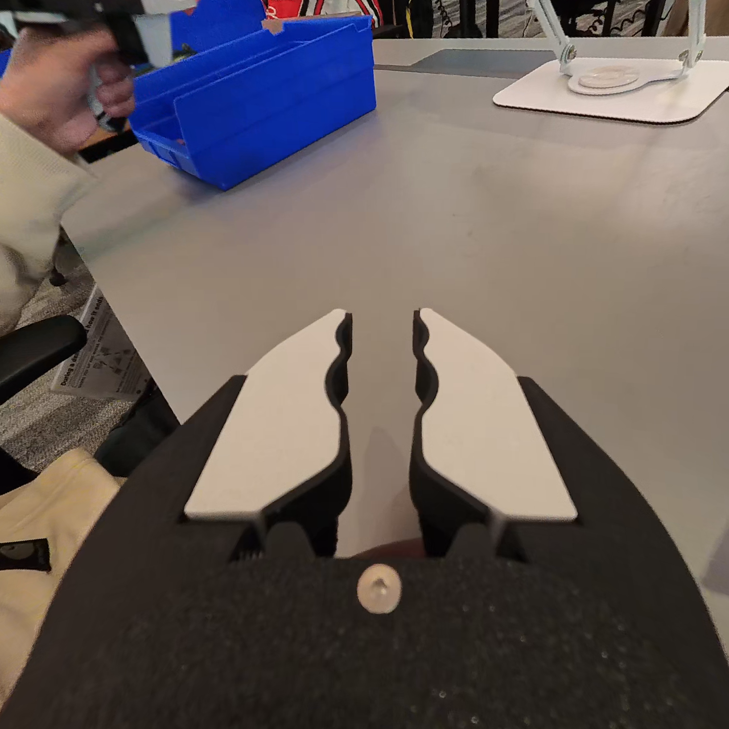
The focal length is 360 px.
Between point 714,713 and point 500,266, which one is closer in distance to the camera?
point 714,713

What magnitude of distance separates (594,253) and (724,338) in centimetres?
9.2

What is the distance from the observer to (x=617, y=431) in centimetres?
16.8

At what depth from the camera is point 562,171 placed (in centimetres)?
30.7

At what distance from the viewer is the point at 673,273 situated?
0.213 meters

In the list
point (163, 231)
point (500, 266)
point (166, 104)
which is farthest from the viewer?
point (166, 104)

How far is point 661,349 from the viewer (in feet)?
0.609

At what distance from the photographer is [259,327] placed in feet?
0.893

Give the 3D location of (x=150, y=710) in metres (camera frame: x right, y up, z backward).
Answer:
(-0.023, -0.037, -0.044)

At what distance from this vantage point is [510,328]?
0.715 ft

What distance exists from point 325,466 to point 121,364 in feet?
2.593

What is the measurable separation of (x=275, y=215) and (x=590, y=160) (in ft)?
1.017

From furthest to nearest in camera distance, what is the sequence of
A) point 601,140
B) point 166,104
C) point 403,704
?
1. point 166,104
2. point 601,140
3. point 403,704

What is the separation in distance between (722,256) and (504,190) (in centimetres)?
16.7

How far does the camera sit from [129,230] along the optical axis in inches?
16.74

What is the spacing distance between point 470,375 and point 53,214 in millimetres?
474

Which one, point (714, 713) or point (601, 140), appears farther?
point (601, 140)

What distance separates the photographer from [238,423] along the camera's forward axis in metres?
0.082

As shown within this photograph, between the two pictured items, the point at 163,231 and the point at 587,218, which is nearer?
the point at 587,218

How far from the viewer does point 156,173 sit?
52.9 cm

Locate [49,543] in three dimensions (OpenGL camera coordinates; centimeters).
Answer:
(-23.8, -13.4, -29.9)

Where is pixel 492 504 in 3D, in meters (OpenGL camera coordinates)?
(0.023, -0.024, -0.065)

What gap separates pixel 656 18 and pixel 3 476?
3.032m
